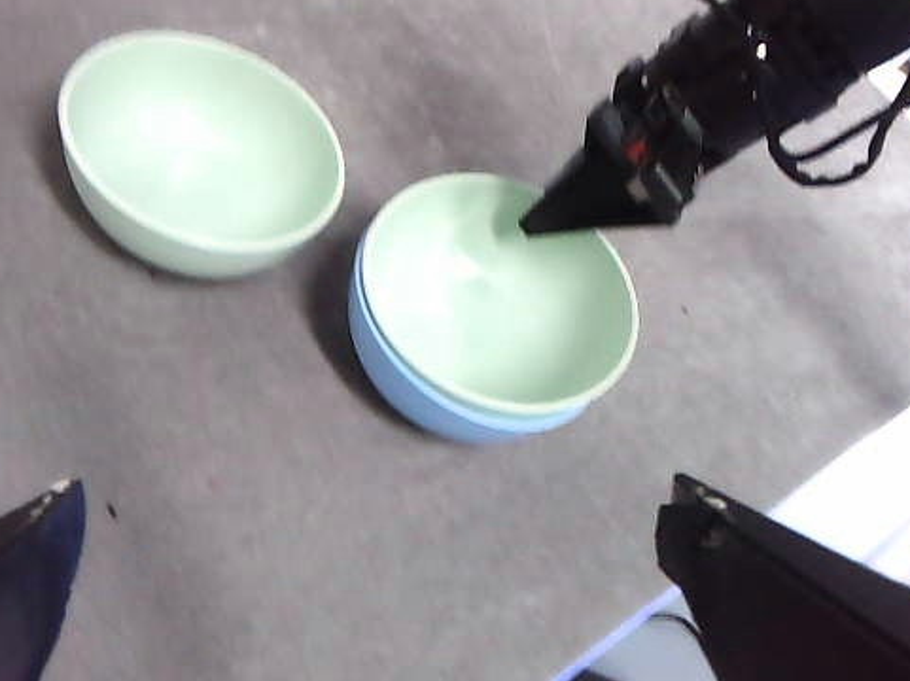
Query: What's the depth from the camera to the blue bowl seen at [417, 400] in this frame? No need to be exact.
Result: 39 centimetres
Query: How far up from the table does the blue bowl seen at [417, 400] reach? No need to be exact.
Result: 6 centimetres
